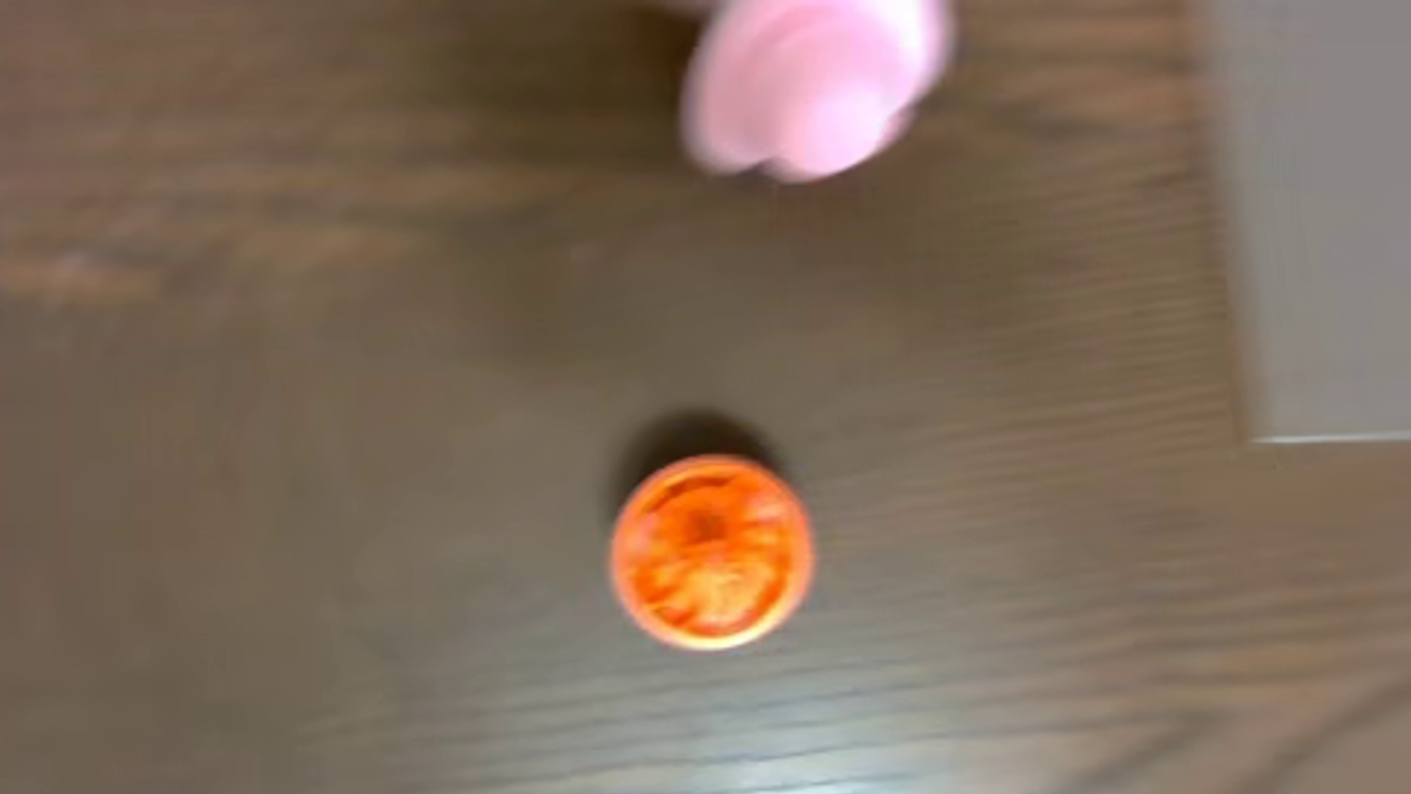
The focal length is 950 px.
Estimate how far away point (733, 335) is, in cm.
28.2
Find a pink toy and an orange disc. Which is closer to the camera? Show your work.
Pink toy: at (812, 71), depth ≈ 22.8 cm
Orange disc: at (709, 552), depth ≈ 25.9 cm
Comparison: 22.8 < 25.9
Answer: pink toy
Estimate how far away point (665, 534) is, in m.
0.259
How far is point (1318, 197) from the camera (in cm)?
24.7
